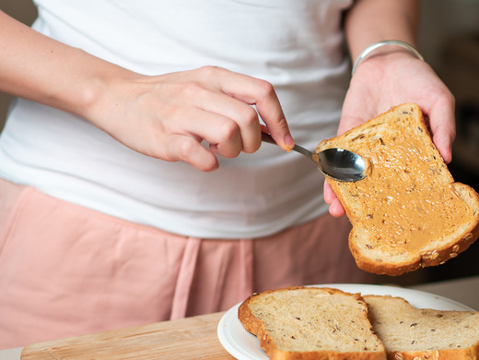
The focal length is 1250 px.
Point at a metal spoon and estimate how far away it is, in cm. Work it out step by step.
Position in the image: (332, 162)
Opposite edges: (262, 138), (366, 173)
Apparent size = √((366 − 262)² + (173 − 138)²) = 110 px
Actual size ≈ 8.4 cm
Depth = focal length × actual size / apparent size = 1250 × 8.4 / 110 = 95.5 cm
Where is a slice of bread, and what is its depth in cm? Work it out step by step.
Position in the image: (403, 198)
Opposite edges: (374, 118), (431, 264)
Apparent size = √((431 − 374)² + (264 − 118)²) = 157 px
Actual size ≈ 11.6 cm
Depth = focal length × actual size / apparent size = 1250 × 11.6 / 157 = 92.4 cm
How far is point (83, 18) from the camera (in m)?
0.968
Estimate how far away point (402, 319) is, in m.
0.924
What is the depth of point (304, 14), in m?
1.010
